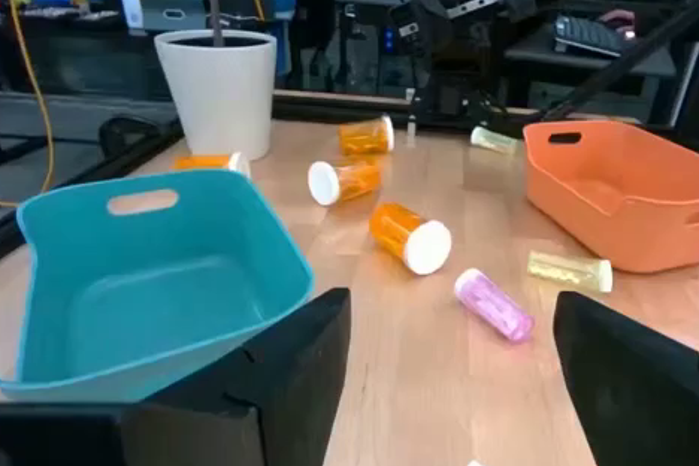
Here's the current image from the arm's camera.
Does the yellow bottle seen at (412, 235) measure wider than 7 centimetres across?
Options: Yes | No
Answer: No
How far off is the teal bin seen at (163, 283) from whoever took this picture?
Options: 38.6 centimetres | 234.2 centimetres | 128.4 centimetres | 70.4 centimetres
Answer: 38.6 centimetres
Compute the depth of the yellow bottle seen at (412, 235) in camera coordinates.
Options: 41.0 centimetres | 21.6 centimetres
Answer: 41.0 centimetres
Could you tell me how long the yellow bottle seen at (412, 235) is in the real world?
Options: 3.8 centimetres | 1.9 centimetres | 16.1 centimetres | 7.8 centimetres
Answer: 7.8 centimetres
